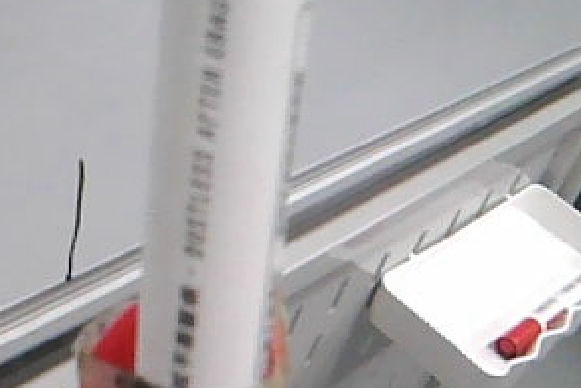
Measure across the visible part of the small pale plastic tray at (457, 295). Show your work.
Actual size ≈ 9.2 cm
Edge pixels: (459, 232), (551, 345)
Size in the image = √((551 - 459)² + (345 - 232)²) = 146 px
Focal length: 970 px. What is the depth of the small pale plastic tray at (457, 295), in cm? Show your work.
Depth = focal length · actual size / size in the image = 970 · 9.2 / 146 = 61.1 cm
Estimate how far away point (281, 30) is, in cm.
9.4
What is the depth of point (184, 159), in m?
0.10
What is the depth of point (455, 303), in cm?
57.1
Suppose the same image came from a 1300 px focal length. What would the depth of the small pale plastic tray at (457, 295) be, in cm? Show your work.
Depth = focal length · actual size / size in the image = 1300 · 9.2 / 146 = 81.9 cm
